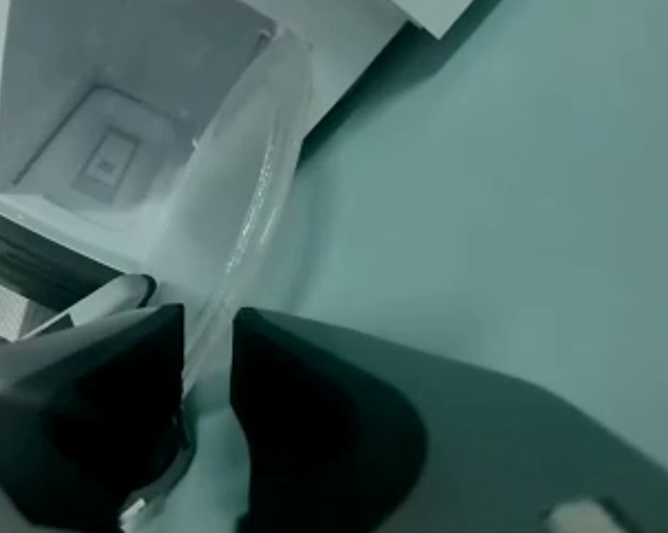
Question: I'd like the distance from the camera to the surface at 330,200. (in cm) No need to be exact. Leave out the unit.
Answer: 20

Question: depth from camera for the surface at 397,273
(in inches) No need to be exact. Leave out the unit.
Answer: 6

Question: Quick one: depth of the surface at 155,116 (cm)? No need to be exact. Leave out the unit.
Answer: 41

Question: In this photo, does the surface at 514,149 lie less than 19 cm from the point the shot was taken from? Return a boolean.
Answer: true

